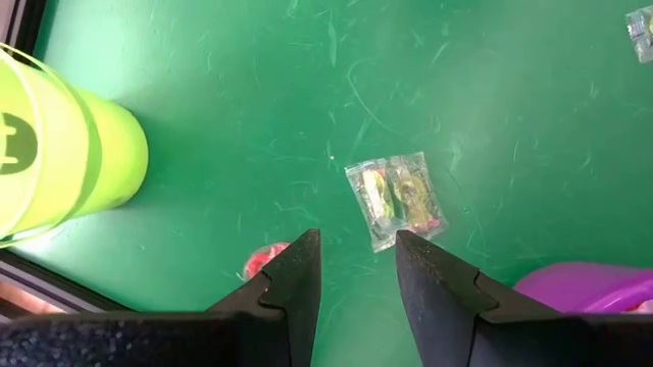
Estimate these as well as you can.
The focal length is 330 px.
What's the as-the-crow-flies distance from the surface at column 354, row 80 to the surface at column 552, row 179? I need it in m. Just the number. 0.181
Please tell me the depth of the surface at column 476, row 127 as seen from the camera. I need it in m. Just the number. 0.271
please estimate depth for the surface at column 234, row 59
I need it in m. Just the number. 0.311
Which one's nearer, the surface at column 607, row 88 or the surface at column 157, row 18? surface at column 607, row 88
Is the surface at column 552, row 179 less than 0.5 m out from the lens? yep
Would you say the surface at column 354, row 80 sits under 0.1 m away from the camera? nope
